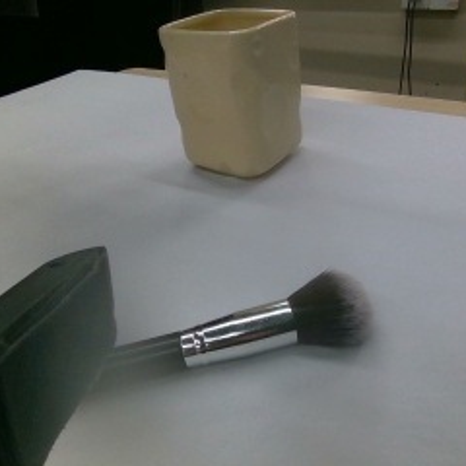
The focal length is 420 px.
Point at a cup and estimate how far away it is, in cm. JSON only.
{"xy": [232, 47], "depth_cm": 26.8}
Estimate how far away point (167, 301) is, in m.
0.228
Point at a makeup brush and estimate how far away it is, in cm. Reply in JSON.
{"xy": [321, 317], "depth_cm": 19.1}
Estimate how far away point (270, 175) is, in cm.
33.5
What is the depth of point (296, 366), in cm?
18.9
